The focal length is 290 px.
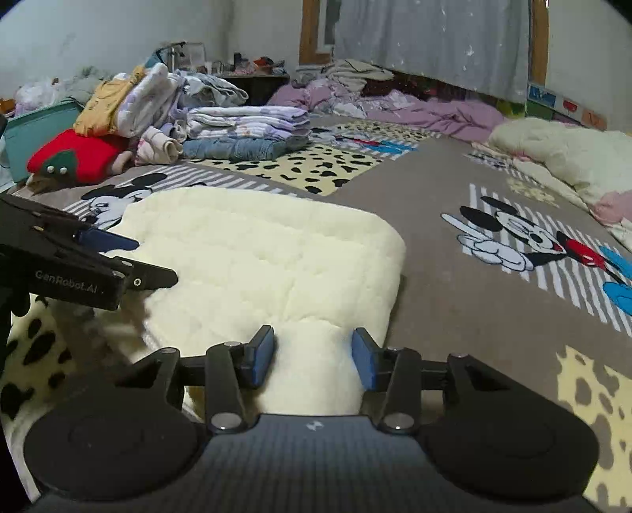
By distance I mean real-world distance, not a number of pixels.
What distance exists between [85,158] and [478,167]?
34.92 inches

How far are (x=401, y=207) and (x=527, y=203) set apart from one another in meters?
0.32

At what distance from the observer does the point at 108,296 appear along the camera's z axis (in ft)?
0.40

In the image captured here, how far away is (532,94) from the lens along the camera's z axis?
101.9 centimetres

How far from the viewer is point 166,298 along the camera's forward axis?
0.16 m

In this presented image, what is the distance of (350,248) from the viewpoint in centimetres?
17.0

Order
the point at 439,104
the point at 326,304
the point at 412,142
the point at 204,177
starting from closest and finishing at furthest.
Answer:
the point at 326,304 → the point at 204,177 → the point at 412,142 → the point at 439,104

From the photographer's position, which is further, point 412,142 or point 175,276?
point 412,142

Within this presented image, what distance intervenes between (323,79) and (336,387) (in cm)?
157.2

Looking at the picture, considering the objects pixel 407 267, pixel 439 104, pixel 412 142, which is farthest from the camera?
pixel 439 104

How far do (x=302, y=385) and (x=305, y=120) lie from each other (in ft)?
1.86

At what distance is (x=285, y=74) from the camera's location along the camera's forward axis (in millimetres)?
1732

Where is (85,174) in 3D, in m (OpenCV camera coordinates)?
(-0.411, -0.167, 0.396)

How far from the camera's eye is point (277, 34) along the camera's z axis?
5.255 feet

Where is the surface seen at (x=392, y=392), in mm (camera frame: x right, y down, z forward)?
(21, 32, 68)

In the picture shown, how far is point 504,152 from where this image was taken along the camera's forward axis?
827 millimetres

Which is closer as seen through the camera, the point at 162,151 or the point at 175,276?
the point at 175,276

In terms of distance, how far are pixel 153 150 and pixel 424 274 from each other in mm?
512

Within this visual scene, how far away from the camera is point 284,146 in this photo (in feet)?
1.70

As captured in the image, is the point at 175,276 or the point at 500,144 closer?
the point at 175,276

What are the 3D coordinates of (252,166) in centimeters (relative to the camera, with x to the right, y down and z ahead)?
(-9.9, -16.5, 45.8)

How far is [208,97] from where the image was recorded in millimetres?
547

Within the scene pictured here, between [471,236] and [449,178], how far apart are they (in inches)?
9.75
